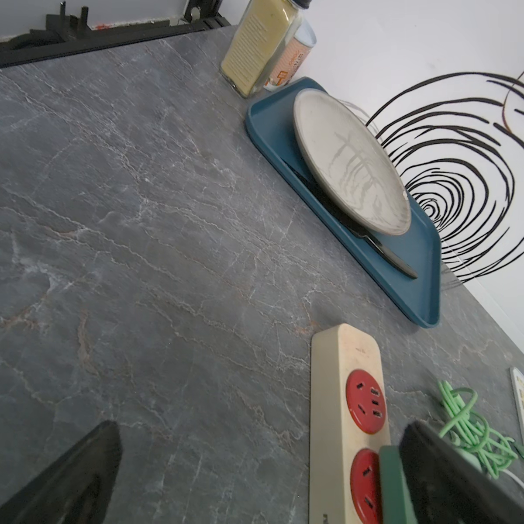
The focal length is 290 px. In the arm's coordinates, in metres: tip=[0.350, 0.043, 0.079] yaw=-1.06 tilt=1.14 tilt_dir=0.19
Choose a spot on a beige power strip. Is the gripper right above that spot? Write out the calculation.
Beige power strip: pixel (345, 494)
Going straight down, the gripper lands at: (178, 443)
Gap right in the image ≈ 0.086 m
Gap up in the image ≈ -0.021 m
Image right, in the arm's axes = (cos(yaw), sin(yaw)) = (cos(-1.06), sin(-1.06)) = (0.489, -0.872)
Image up, in the arm's axes = (-sin(yaw), cos(yaw)) = (0.872, 0.489)
Move = gap right * image right + gap up * image up = 0.086 * (0.489, -0.872) + (-0.021) * (0.872, 0.489) = (0.024, -0.085) m
Target = tip + move = (0.350, 0.043) + (0.024, -0.085) = (0.374, -0.042) m
Length of the move = sqrt(0.024^2 + (-0.085)^2) = 0.088 m
Lined up (within 0.02 m)? 0.088 >= 0.02, so no
